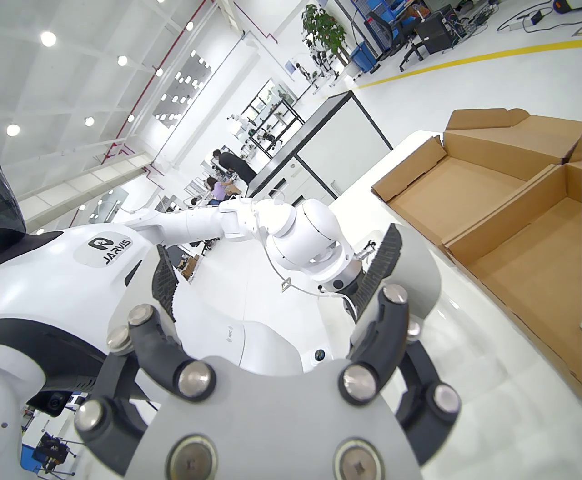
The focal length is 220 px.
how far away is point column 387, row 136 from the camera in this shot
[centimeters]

241

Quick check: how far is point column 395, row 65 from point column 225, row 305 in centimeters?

486

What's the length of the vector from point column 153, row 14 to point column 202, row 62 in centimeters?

140

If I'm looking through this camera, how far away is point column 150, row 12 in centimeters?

371

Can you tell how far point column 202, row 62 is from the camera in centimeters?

510

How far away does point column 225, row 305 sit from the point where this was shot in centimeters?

293

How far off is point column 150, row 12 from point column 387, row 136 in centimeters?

482

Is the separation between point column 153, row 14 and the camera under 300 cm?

nope

